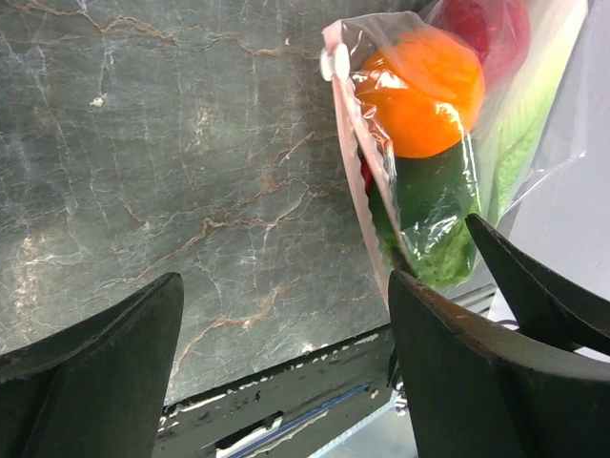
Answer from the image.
The left-right offset of the bag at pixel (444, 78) with respect to the end effector is 9 cm to the right.
The forward distance from the fingertips along the approach axis to the bag is 13 cm.
